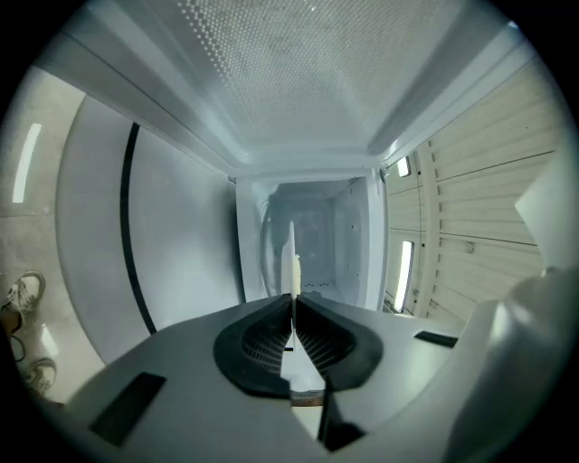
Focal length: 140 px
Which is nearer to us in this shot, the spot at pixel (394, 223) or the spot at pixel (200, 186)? Between the spot at pixel (200, 186) and the spot at pixel (394, 223), the nearer to the camera turns out to be the spot at pixel (200, 186).
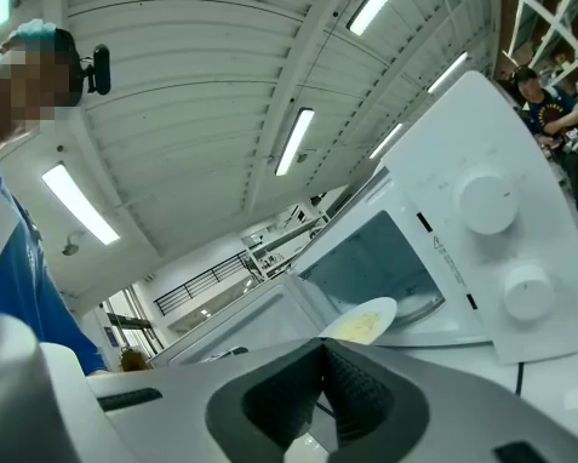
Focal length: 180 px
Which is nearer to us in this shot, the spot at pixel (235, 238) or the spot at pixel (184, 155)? Between the spot at pixel (184, 155) and the spot at pixel (235, 238), the nearer to the camera turns out to be the spot at pixel (184, 155).
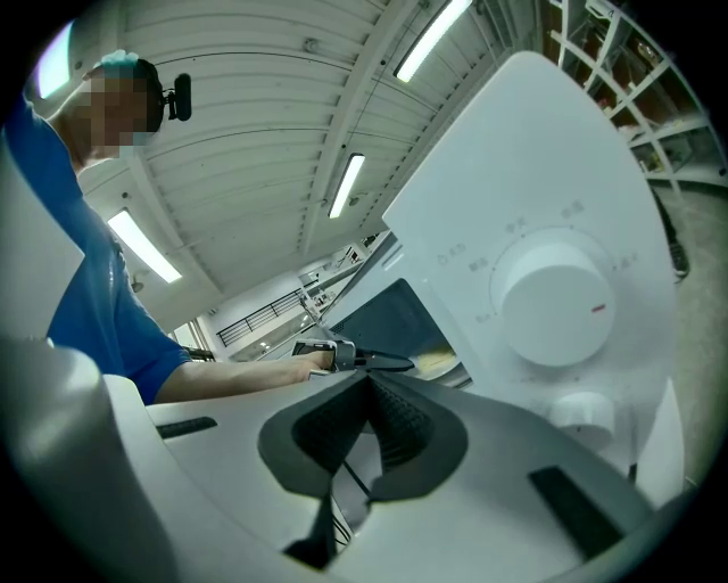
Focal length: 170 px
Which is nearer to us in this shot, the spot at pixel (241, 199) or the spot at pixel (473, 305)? Between the spot at pixel (473, 305) and the spot at pixel (241, 199), the nearer to the camera turns out to be the spot at pixel (473, 305).
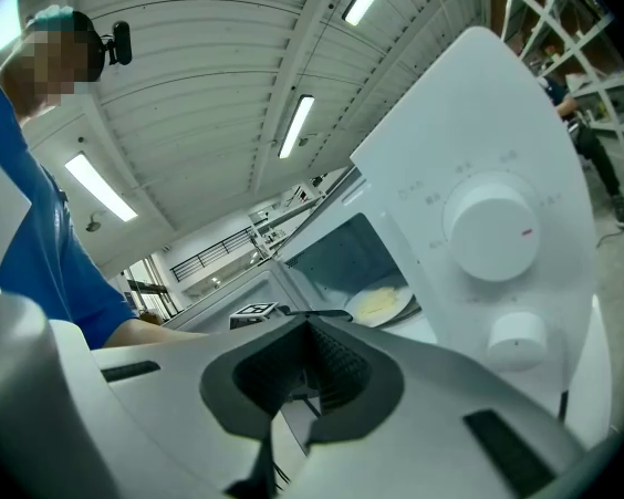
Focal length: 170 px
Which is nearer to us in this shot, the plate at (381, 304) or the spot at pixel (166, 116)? Between the spot at pixel (166, 116) and the plate at (381, 304), the nearer to the camera turns out to be the plate at (381, 304).
